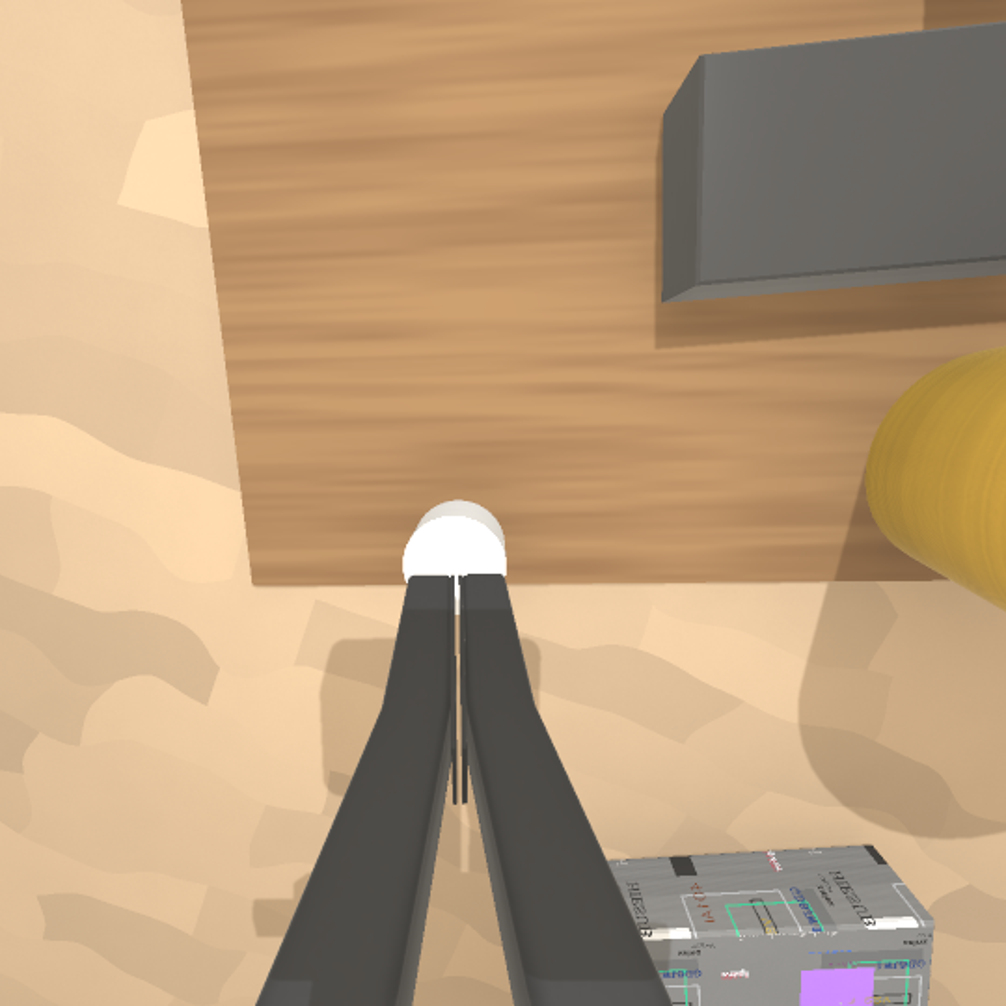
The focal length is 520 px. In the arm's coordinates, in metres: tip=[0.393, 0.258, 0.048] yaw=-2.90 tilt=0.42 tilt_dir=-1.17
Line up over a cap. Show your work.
Cap: pixel (455, 543)
Going straight down, the gripper lands at: (463, 564)
Offset right in the picture ≈ -0.002 m
Offset up in the picture ≈ 0.005 m
Picture right, in the arm's axes = (cos(yaw), sin(yaw)) = (cos(-2.90), sin(-2.90)) = (-0.971, -0.239)
Picture up, in the arm's axes = (-sin(yaw), cos(yaw)) = (0.239, -0.971)
Move = offset right * picture right + offset up * picture up = -0.002 * (-0.971, -0.239) + 0.005 * (0.239, -0.971) = (0.003, -0.004) m
Target = tip + move = (0.393, 0.258) + (0.003, -0.004) = (0.396, 0.254) m
Distance to move = sqrt(0.003^2 + (-0.004)^2) = 0.005 m
Already lined up (within 0.02 m)? 0.005 < 0.02, so yes
